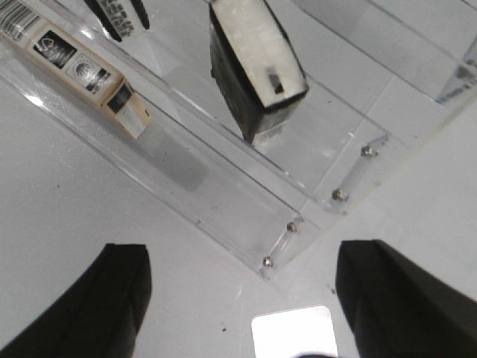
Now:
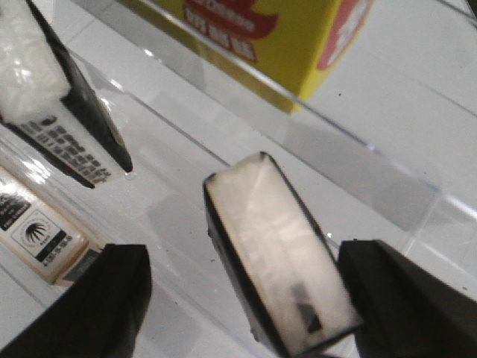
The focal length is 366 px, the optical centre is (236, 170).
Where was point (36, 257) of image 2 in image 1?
[87, 88]
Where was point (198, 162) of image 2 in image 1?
[201, 39]
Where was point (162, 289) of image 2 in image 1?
[176, 140]
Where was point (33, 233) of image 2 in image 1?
[82, 70]
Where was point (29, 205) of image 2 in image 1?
[76, 50]
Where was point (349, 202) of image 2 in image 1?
[328, 72]
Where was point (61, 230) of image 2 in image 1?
[102, 69]
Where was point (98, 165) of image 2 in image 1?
[125, 16]
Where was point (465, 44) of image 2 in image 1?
out of view
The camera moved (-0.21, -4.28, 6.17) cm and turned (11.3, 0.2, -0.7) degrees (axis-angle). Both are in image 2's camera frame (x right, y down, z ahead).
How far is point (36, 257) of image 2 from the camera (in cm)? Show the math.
In image 1: (87, 88)
Lens distortion: small
Without the rotation = (87, 88) rotated by (-11.3, -0.2, 0.7) degrees = (90, 160)
Disparity in y = 160 - 257 = -97 px
Pixels from centre = 160 - 170 = -10 px
Depth = (focal length * move down - pixels from centre * move ahead) / disparity = (366 * (-4.28) - (-10) * 6.17) / (-97) = (-1566.48 - (-61.7)) / (-97) = -1504.78 / (-97) = 15.5 cm
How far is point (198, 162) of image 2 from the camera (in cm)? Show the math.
In image 1: (201, 39)
Lens distortion: small
Without the rotation = (201, 39) rotated by (-11.3, -0.2, 0.7) degrees = (203, 116)
Disparity in y = 116 - 162 = -46 px
Pixels from centre = 116 - 170 = -54 px
Depth = (focal length * move down - pixels from centre * move ahead) / disparity = (366 * (-4.28) - (-54) * 6.17) / (-46) = (-1566.48 - (-333.18)) / (-46) = -1233.3 / (-46) = 26.8 cm
